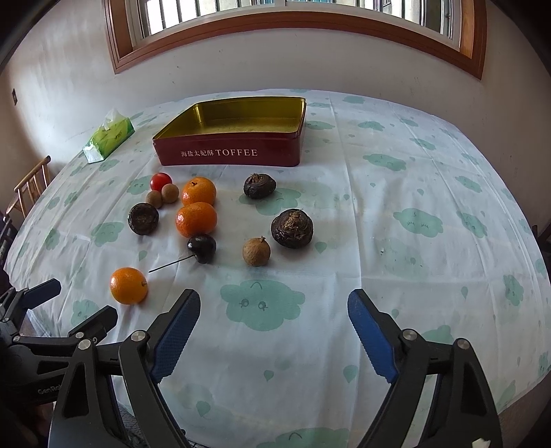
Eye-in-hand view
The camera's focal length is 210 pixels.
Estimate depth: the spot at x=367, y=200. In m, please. 0.235 m.
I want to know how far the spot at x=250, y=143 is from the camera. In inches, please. The depth is 10.2 in.
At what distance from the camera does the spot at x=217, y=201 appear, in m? 0.246 m.
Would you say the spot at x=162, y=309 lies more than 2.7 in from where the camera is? yes
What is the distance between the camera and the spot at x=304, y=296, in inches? Its depth is about 6.7 in.
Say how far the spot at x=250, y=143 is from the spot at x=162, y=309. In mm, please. They're about 221 mm apart.
